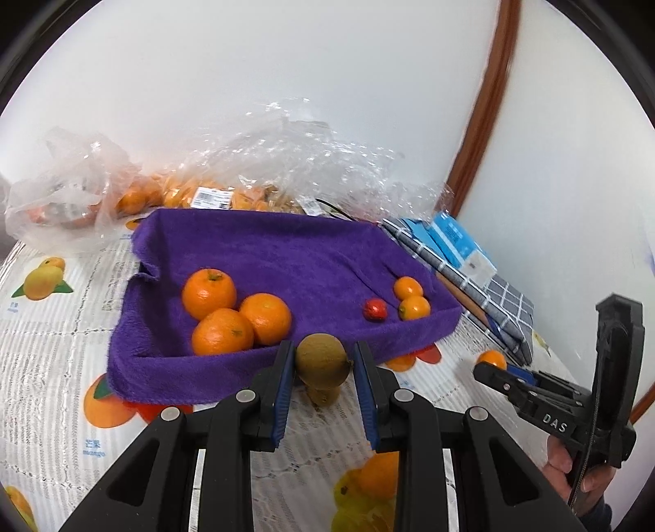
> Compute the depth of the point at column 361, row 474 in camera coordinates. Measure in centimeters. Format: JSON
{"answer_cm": 11.5}
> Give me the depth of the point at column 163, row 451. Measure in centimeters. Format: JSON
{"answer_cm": 4.7}
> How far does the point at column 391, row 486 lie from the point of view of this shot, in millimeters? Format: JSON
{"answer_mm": 106}
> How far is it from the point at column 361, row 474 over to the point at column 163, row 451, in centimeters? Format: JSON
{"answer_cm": 11.5}
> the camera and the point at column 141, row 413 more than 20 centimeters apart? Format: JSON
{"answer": false}
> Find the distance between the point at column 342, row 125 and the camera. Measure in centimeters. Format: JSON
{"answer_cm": 44.2}
